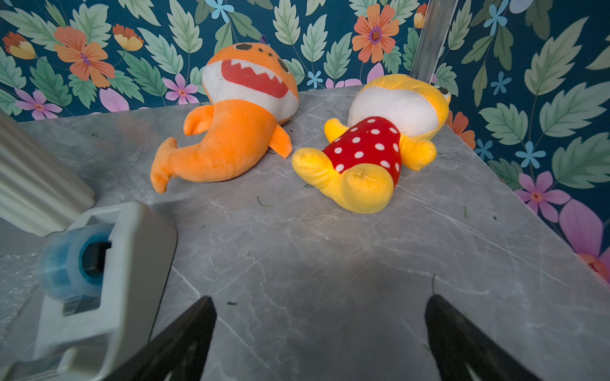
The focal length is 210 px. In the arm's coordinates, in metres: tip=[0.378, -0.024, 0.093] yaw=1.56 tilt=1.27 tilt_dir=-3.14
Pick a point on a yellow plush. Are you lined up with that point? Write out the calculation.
Yellow plush: pixel (370, 157)
Spot straight below the gripper: (318, 349)
Error right in the image ≈ 0.048 m
Error up in the image ≈ 0.119 m
Image right, in the arm's axes = (cos(yaw), sin(yaw)) = (cos(1.56), sin(1.56)) = (0.011, 1.000)
Image up, in the arm's axes = (-sin(yaw), cos(yaw)) = (-1.000, 0.011)
Move = error right × image right + error up × image up = 0.048 × (0.011, 1.000) + 0.119 × (-1.000, 0.011) = (-0.118, 0.049) m
Goal = tip + move = (0.378, -0.024) + (-0.118, 0.049) = (0.260, 0.025) m
Distance to move = √((-0.118)² + 0.049²) = 0.128 m
Lined up (within 0.02 m)? 0.128 ≥ 0.02, so no
